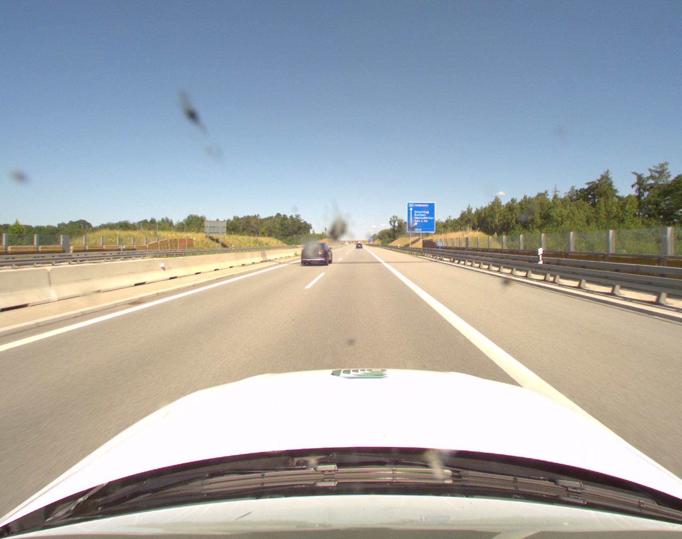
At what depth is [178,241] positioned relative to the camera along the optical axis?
42.2 meters

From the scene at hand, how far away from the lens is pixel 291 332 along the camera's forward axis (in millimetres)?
6077

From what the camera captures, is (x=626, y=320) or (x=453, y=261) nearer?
(x=626, y=320)

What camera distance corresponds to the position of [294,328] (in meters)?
6.24

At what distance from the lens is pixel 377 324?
21.2 feet

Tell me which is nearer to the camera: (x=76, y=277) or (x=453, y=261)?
(x=76, y=277)

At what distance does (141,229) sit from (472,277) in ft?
142

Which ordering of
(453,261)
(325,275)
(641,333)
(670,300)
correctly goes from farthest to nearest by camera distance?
(453,261) → (325,275) → (670,300) → (641,333)

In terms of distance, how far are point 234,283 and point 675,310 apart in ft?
42.3

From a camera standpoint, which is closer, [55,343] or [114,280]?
[55,343]

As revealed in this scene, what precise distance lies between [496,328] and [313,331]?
3163 millimetres

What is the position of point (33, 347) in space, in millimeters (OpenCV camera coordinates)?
(-4648, 1144, 5462)

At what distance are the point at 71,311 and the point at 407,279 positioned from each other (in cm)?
1040

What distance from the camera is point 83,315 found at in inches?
309

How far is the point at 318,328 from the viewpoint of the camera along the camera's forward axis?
6.13 meters

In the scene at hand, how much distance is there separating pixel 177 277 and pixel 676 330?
14.7 m

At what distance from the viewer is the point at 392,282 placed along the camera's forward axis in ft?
42.2

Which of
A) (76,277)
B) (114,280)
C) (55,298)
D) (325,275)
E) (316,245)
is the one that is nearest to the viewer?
(55,298)

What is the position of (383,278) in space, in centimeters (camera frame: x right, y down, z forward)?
(180, 35, 1423)

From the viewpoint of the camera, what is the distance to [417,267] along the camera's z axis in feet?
64.6

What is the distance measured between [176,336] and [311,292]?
16.7ft

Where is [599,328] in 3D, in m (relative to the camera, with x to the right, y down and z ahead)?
(4.37, 0.98, 5.68)

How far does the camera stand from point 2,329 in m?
6.31
